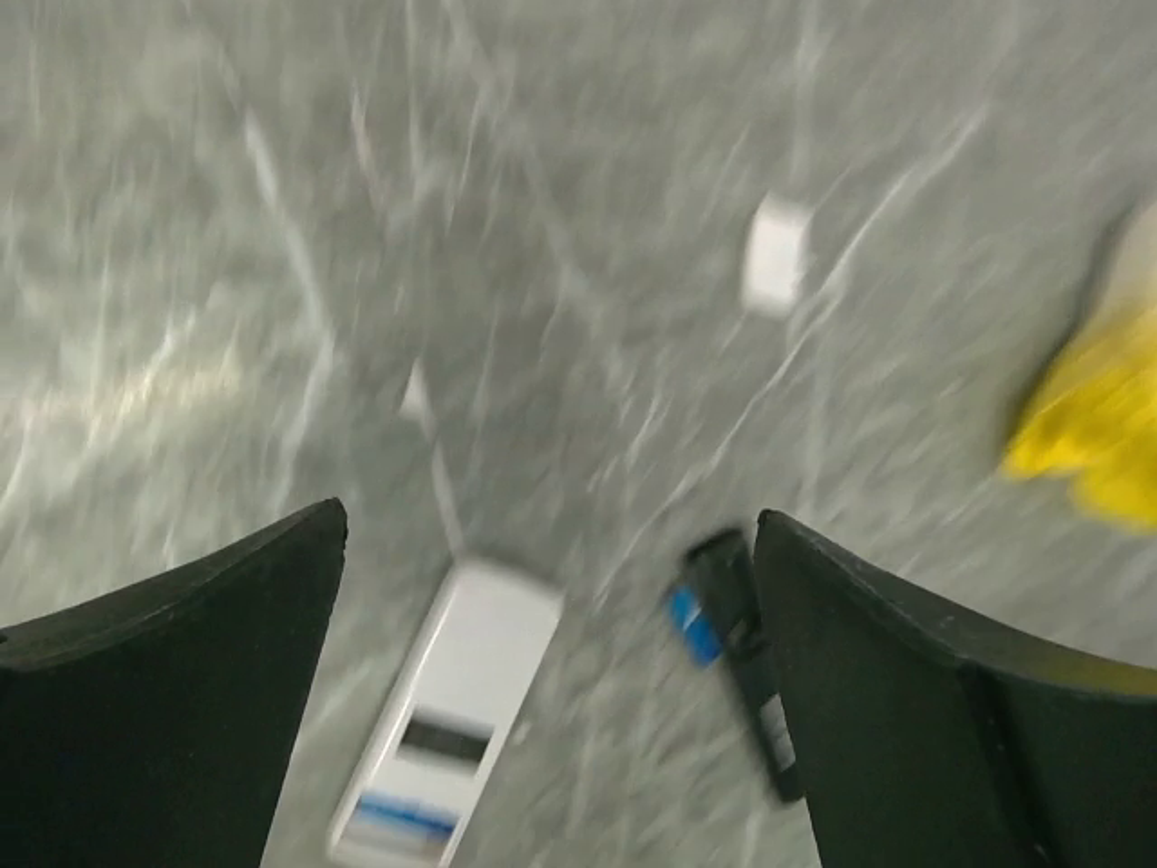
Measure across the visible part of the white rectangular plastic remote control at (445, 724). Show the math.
Physical size ≈ 5.3 cm
Opposite edges: (390, 699), (499, 749)
Size in pixels = √((499 − 390)² + (749 − 699)²) = 120 px
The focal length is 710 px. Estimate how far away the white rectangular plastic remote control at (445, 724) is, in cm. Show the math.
Distance = focal length × physical size / size in pixels = 710 × 5.3 / 120 = 31.4 cm
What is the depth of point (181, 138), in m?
0.263
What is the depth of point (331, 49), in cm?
28.0
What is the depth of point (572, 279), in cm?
32.4
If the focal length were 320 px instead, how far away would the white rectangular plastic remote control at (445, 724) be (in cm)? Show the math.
Distance = focal length × physical size / size in pixels = 320 × 5.3 / 120 = 14.1 cm
